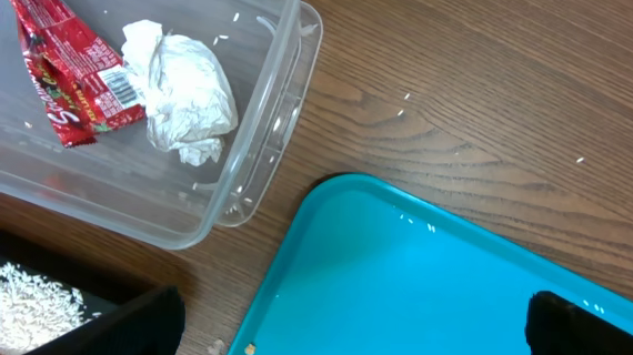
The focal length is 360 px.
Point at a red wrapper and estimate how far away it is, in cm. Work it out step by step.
Pixel: (74, 66)
Endpoints: (28, 68), (96, 36)
Size in pixels = sqrt((96 - 28)^2 + (68 - 36)^2) = 75 px
True size ≈ 5.2 cm
Depth = focal length * true size / size in pixels = 360 * 5.2 / 75 = 25.0 cm
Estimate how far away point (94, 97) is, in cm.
23.6
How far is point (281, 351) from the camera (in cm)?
30.4
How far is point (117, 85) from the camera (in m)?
0.244
